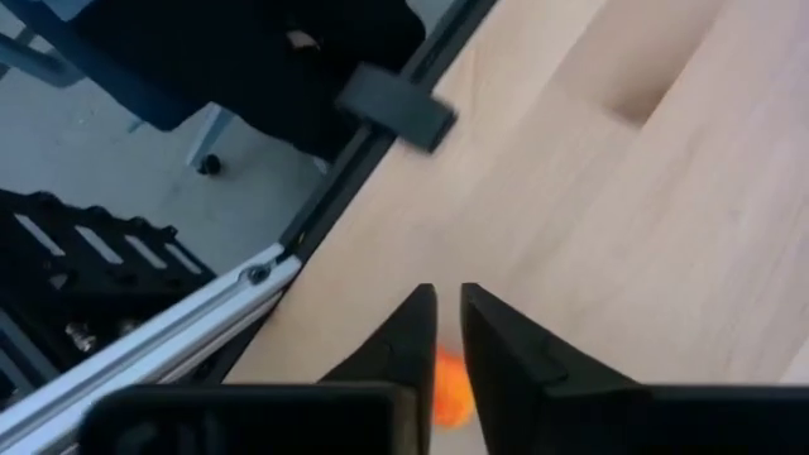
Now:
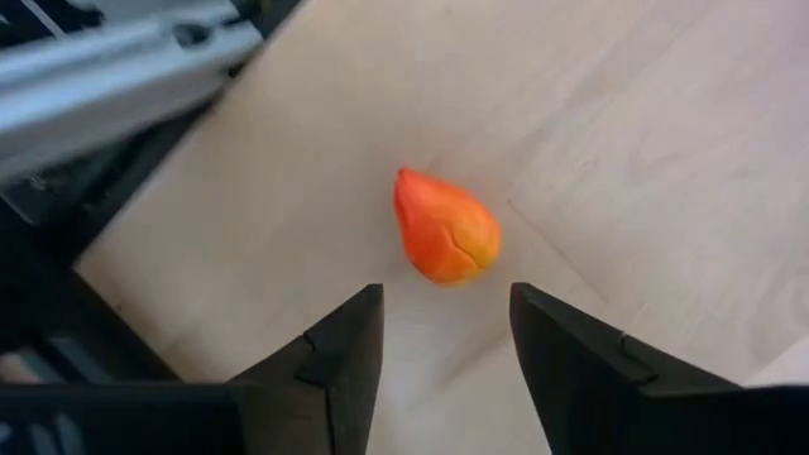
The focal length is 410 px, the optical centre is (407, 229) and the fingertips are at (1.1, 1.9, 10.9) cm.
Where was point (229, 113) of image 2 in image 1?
[282, 317]
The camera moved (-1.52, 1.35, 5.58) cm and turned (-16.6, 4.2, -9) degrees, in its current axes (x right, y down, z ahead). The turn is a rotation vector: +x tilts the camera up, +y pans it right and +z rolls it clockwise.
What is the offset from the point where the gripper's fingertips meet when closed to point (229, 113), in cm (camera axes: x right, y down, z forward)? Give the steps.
Same point in image 1: (282, 317)
Lens distortion: small
With the camera's turn undone = (282, 317) rotated by (16.6, -4.2, 9) degrees = (247, 175)
Disparity in y = 175 - 113 = 62 px
Pixels from centre = 175 - 229 = -54 px
Depth = (focal length * move down - pixels from centre * move ahead) / disparity = (410 * 1.35 - (-54) * 5.58) / 62 = (553.5 - (-301.32)) / 62 = 854.82 / 62 = 13.8 cm
Right of the camera = (x - centre x) * depth / focal length = (229 - 407) * 13.8 / 410 = -6.0 cm
Down from the camera = (y - centre y) * depth / focal length = (113 - 229) * 13.8 / 410 = -3.9 cm
From the fingertips = (right, down, depth) - fingertips = (-6.0, -3.9, 13.8) - (1.1, 1.9, 10.9) = (-7.1, -5.8, 2.9) cm
Between the fingers? no
